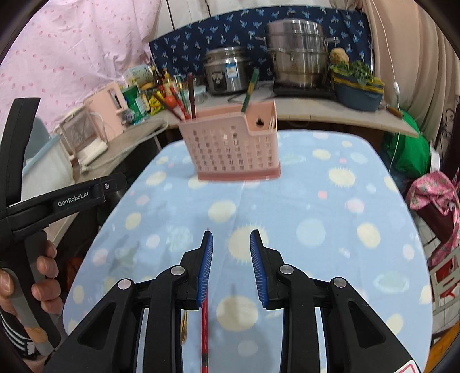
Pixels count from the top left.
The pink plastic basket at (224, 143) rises 14.3 cm from the table.
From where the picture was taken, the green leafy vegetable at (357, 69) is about 39.3 cm away.
